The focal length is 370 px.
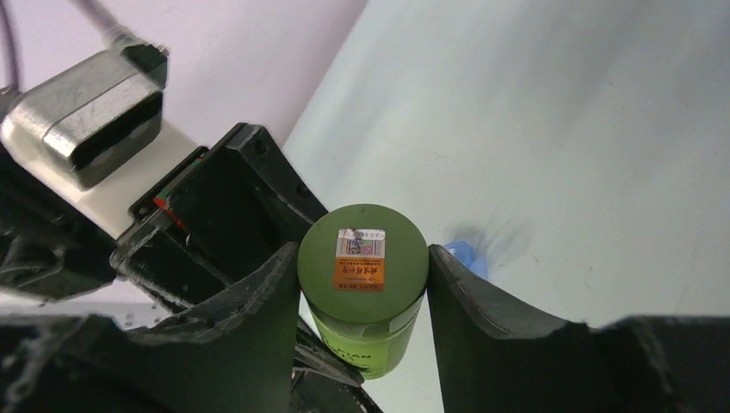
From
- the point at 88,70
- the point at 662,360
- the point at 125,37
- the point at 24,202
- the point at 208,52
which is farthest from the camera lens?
the point at 208,52

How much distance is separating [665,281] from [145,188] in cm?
39.5

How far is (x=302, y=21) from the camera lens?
73.6 cm

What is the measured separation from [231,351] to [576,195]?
40.4 centimetres

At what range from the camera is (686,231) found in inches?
12.58

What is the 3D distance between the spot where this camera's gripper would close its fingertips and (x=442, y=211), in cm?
34.3

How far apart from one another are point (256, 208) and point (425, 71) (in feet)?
1.511

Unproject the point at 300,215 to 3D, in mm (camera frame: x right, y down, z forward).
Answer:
(-36, 4, 199)

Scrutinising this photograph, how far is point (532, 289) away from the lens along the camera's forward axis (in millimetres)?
381

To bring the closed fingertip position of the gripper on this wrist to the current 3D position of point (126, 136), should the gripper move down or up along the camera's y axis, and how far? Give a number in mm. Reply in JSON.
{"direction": "up", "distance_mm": 45}

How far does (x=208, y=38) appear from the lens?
64.6 cm

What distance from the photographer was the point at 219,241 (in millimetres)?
190

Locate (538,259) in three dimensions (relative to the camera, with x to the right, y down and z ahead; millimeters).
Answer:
(179, 54, 387)

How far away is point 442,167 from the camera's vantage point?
0.501m

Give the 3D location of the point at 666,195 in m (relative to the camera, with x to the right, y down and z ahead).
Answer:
(0.275, -0.011, 0.337)

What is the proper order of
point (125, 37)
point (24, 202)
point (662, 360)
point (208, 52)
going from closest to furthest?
point (662, 360)
point (125, 37)
point (24, 202)
point (208, 52)

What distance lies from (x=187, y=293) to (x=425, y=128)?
44.6 cm

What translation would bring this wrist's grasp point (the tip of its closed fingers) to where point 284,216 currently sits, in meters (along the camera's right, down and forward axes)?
(-0.046, -0.013, 0.057)

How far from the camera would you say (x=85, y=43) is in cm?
54.8

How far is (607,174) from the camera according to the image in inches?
14.69

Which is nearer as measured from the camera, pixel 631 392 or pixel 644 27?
pixel 631 392

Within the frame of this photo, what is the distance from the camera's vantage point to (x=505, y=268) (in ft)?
1.326

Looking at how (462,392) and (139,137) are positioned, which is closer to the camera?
(462,392)

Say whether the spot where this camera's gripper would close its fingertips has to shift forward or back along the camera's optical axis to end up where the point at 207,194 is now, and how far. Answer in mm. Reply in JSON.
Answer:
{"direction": "forward", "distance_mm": 31}

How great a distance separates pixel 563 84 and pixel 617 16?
95 millimetres

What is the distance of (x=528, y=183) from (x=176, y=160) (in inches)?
14.42
